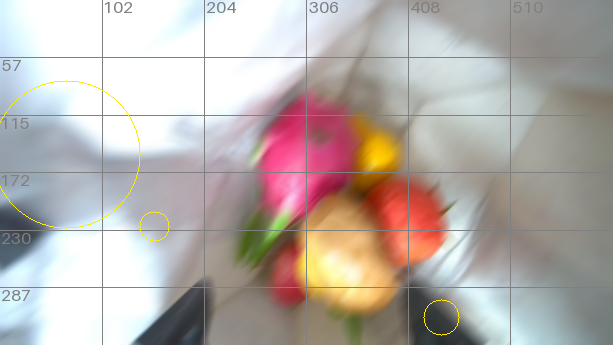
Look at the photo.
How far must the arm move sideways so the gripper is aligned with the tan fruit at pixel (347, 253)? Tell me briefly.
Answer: Should be 2.9 cm right.
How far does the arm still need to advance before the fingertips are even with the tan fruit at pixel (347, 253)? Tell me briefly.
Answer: Roughly 4.8 cm ahead of the tips.
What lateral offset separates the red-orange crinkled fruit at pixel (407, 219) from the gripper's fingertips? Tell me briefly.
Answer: Best guess: 8.2 cm right.
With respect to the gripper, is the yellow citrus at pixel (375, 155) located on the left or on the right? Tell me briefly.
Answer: Right, no doubt.
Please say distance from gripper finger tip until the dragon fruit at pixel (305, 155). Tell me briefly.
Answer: The fingertips are 9.7 cm from the dragon fruit at pixel (305, 155).
